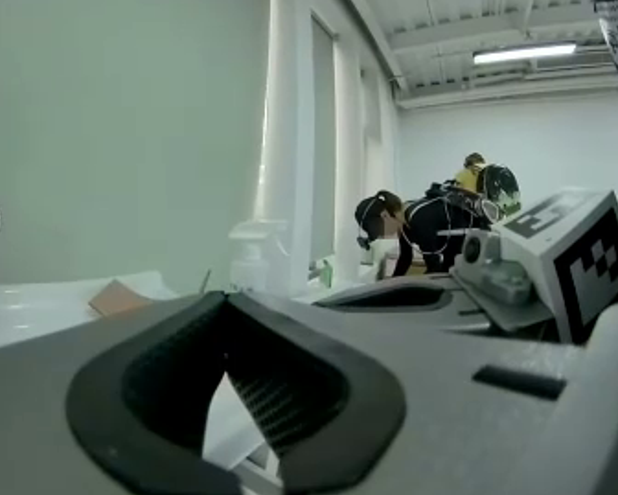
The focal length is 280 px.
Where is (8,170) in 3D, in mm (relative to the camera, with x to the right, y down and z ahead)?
(-752, -136, 419)

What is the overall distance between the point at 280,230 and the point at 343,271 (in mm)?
2186

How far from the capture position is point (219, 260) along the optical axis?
4.242ft

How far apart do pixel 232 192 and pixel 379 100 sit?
9.104 ft

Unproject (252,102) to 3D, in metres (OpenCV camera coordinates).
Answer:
(-0.279, -0.784, 1.343)

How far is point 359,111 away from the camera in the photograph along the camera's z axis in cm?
251.2

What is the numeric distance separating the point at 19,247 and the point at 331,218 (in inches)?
87.99

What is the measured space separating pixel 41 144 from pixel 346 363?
873mm

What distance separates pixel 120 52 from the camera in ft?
2.008

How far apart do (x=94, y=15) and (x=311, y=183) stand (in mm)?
1361

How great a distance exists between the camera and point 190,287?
45.13 inches

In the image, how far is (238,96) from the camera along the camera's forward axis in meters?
1.222

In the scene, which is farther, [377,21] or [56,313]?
[377,21]

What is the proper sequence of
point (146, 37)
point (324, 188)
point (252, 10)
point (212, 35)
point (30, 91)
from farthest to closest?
point (324, 188), point (252, 10), point (212, 35), point (146, 37), point (30, 91)

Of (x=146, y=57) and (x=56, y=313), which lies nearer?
(x=56, y=313)

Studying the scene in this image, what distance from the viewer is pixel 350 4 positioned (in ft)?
6.950

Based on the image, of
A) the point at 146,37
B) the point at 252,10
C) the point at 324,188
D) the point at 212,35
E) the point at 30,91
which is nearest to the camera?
the point at 30,91

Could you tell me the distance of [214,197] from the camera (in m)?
1.185

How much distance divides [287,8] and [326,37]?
1.006 metres

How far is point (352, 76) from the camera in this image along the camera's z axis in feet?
8.123

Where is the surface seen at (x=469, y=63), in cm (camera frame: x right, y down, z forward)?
(229.7, -216.7, 306.9)

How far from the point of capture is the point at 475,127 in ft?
12.039

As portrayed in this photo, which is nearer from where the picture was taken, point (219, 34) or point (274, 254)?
point (274, 254)
